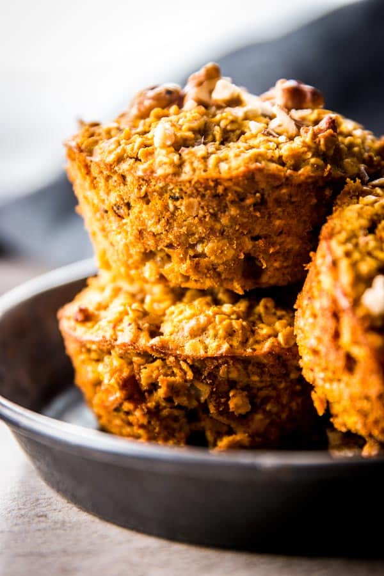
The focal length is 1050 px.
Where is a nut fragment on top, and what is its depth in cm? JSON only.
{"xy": [295, 95], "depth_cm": 24.1}
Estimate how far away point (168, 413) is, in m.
0.239
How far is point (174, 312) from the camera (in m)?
0.240
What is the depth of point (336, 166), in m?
0.231
